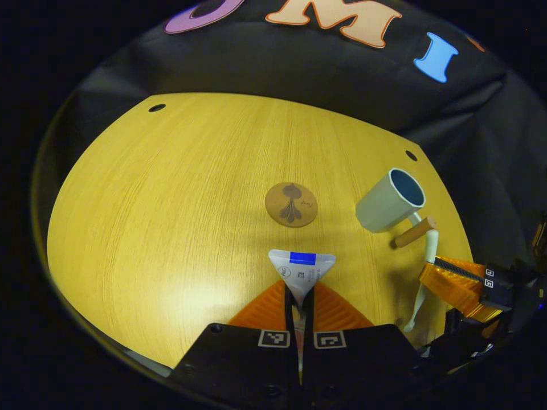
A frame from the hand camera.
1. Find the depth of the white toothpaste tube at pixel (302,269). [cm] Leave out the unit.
11.9
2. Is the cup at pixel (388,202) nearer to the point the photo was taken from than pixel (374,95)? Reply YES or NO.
YES
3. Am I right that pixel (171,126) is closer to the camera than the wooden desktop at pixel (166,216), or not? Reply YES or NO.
NO
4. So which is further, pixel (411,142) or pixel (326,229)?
pixel (411,142)
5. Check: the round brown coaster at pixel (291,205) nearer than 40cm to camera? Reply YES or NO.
YES
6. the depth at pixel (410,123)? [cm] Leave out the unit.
49.7
